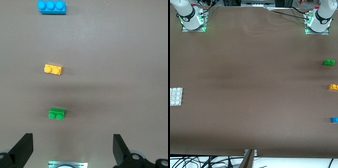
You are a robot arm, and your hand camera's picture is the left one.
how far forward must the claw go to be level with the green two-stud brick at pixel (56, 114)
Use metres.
0.401
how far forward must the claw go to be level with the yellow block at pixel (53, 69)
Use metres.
0.374
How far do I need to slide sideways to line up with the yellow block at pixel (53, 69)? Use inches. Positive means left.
4.1
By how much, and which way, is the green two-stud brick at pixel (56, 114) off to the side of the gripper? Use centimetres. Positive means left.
9.8
